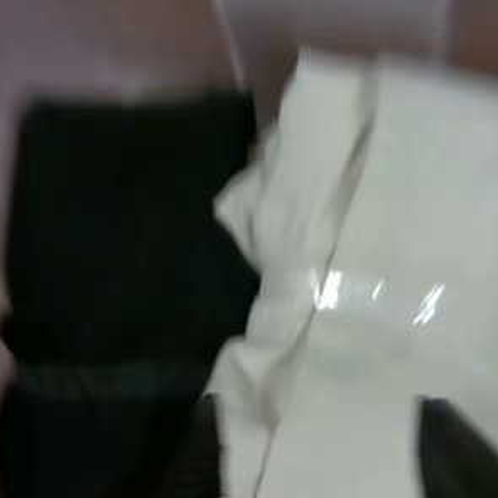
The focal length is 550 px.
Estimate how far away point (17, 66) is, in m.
0.321
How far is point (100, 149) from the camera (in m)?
0.223
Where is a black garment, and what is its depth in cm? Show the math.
Position in the image: (132, 281)
Endpoints: (11, 301), (245, 318)
Span in the image = √((245 - 11)² + (318 - 301)²) = 235 px
Actual span ≈ 9.8 cm
Distance from the camera = focal length · actual span / span in the image = 550 · 9.8 / 235 = 22.9 cm
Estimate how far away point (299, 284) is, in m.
0.207
